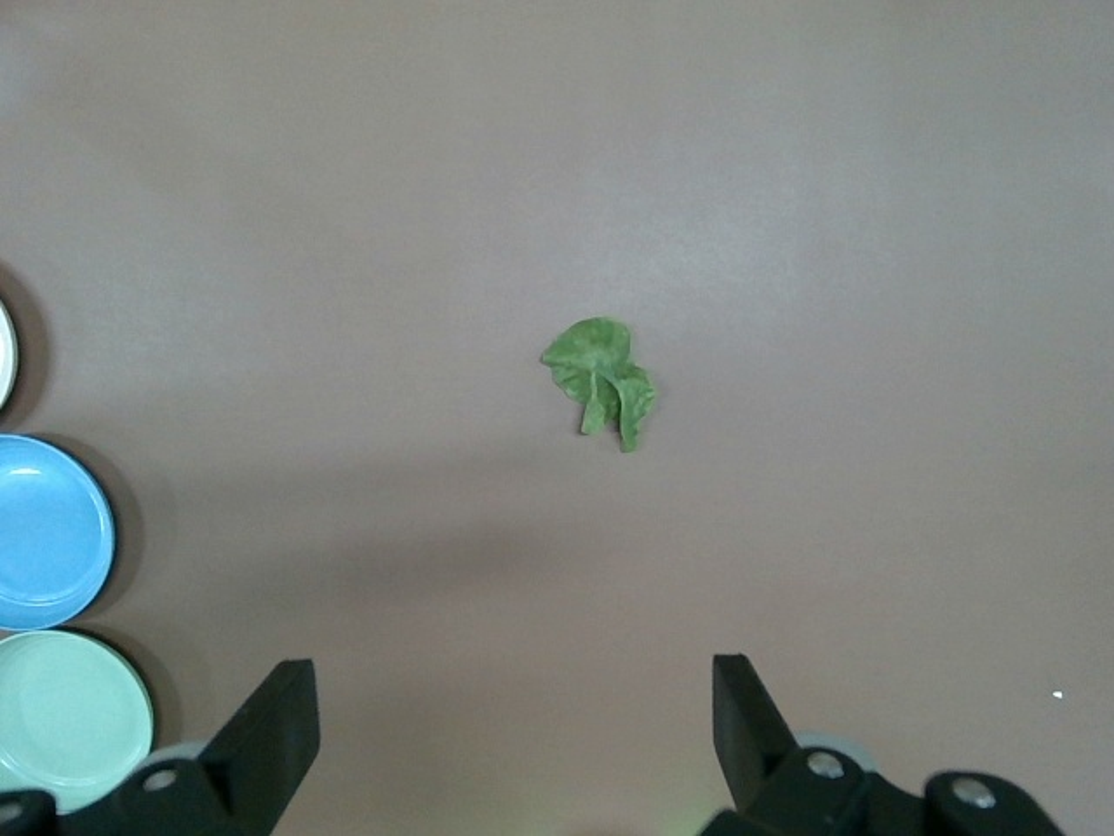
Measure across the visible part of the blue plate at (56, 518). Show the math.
Physical size ≈ 17.8 cm
Edge pixels: (57, 448), (57, 624)
Size in the image = 624 − 448 = 176 px
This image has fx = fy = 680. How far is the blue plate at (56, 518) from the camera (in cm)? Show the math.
Depth = focal length × physical size ÷ size in the image = 680 × 17.8 ÷ 176 = 68.8 cm
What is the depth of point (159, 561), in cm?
68.1
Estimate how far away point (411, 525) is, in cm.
66.8
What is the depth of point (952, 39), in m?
0.598
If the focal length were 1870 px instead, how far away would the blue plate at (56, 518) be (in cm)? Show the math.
Depth = focal length × physical size ÷ size in the image = 1870 × 17.8 ÷ 176 = 189.1 cm
